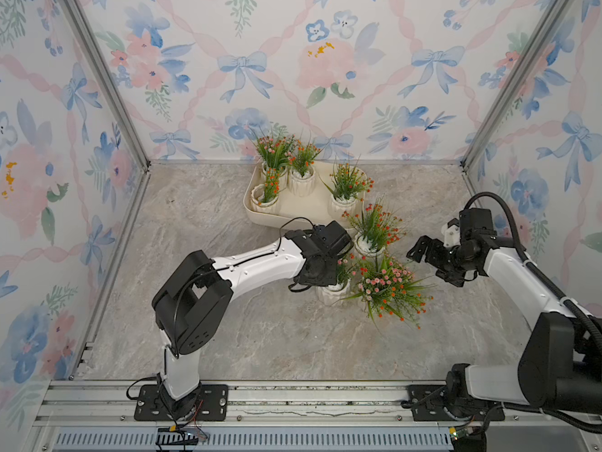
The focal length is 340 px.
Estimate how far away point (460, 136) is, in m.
1.201
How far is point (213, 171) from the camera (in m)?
1.209
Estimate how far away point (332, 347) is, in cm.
83.8
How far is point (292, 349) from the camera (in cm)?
83.7
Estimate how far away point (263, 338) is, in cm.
85.2
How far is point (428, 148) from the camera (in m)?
1.236
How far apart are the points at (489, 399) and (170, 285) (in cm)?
58.8
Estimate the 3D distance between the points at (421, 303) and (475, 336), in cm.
22.7
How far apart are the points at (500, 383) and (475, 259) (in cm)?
21.2
